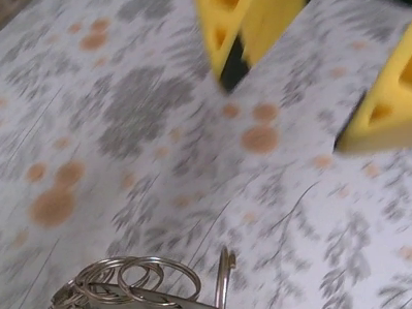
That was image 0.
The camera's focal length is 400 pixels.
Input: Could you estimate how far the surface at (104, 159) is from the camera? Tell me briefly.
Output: Roughly 0.43 meters from the viewpoint.
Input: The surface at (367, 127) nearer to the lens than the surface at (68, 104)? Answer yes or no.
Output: Yes
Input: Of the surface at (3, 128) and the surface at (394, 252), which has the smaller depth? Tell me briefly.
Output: The surface at (394, 252) is closest.
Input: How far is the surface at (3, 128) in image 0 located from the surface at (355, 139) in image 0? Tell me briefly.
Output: Around 0.47 meters, point to point.
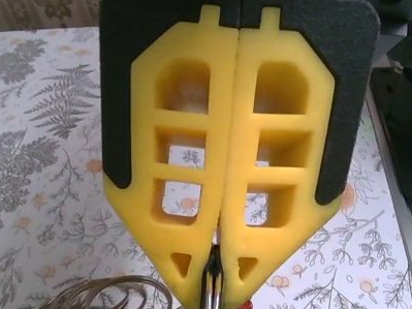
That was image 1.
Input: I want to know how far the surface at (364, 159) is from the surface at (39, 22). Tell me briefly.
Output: Looks like 0.61 meters.
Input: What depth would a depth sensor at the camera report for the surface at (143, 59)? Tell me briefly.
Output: About 0.08 meters from the camera.
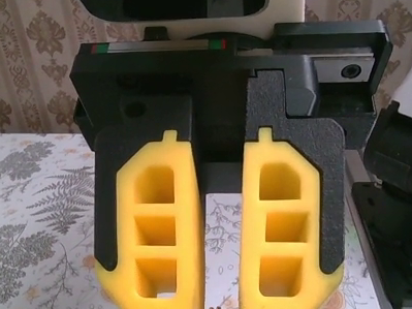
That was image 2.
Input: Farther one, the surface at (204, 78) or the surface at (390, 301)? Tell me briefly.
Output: The surface at (390, 301) is further.
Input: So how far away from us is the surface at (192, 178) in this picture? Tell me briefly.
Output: Its depth is about 0.11 meters.
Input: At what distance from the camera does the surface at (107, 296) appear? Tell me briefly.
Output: About 0.39 meters from the camera.
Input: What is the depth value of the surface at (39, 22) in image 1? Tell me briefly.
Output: Its depth is about 0.74 meters.
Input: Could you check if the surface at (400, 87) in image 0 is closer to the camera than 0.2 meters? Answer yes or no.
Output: Yes
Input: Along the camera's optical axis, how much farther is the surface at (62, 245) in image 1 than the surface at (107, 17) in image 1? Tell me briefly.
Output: About 0.29 meters further away.
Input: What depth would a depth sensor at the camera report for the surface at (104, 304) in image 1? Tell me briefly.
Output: It's 0.32 meters away.
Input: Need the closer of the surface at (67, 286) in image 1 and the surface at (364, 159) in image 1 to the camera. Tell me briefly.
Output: It's the surface at (67, 286) in image 1.
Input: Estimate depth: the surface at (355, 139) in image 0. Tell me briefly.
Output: Looks like 0.12 meters.
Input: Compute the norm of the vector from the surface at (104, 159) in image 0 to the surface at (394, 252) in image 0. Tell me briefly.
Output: The distance is about 0.29 meters.
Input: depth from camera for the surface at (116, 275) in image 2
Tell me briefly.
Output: Depth: 0.10 meters.
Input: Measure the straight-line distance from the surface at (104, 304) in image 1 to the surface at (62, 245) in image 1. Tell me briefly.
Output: They're about 0.08 meters apart.
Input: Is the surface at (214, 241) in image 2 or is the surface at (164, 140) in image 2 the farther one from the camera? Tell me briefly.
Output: It would be the surface at (214, 241) in image 2.
